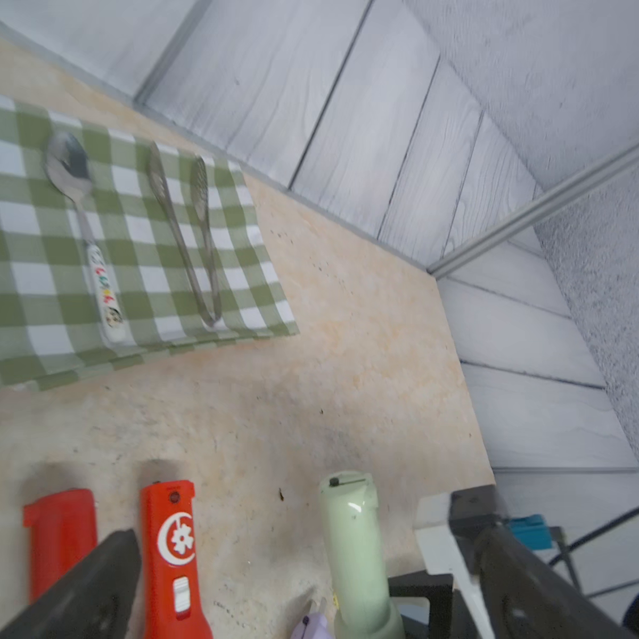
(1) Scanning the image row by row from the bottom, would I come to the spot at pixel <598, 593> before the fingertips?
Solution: yes
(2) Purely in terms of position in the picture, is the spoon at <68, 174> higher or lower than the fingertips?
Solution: higher
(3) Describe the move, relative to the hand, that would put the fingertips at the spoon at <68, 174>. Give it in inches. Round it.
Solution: left 8 inches; up 3 inches; forward 10 inches
